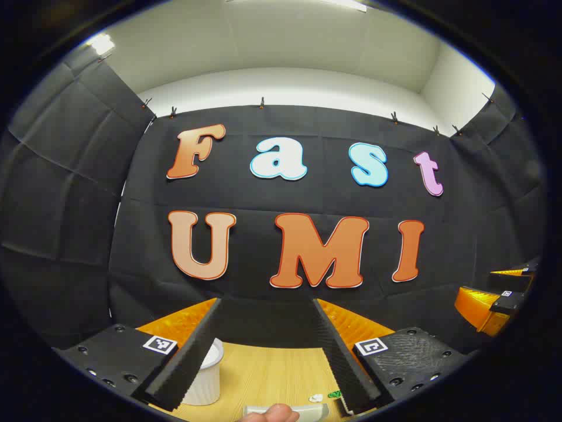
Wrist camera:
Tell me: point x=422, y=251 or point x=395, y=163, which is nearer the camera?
point x=422, y=251
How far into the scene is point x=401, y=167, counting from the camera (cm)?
65.3
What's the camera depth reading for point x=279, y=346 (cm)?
53.8
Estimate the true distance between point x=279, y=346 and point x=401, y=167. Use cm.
94.4
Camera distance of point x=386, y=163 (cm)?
67.3
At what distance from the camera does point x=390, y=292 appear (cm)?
55.5
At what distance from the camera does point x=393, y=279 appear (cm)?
55.8
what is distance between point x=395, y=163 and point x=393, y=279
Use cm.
52.6
